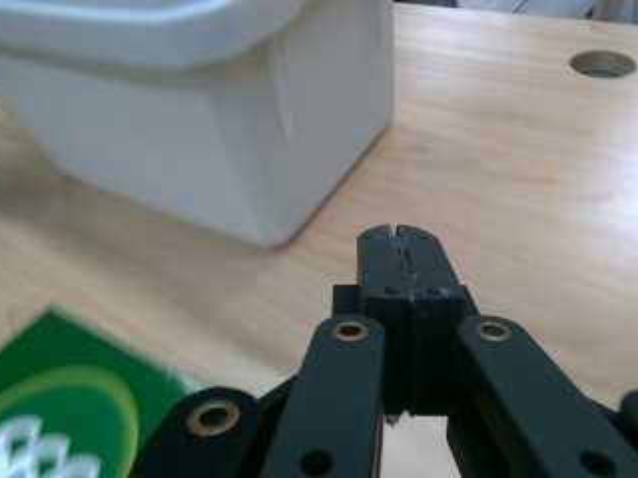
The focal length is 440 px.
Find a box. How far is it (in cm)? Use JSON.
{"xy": [186, 102], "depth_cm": 17.6}
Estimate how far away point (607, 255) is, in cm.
21.9
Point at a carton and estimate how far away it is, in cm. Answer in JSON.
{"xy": [40, 413], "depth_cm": 11.3}
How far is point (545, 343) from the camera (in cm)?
19.1
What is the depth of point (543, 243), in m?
0.229
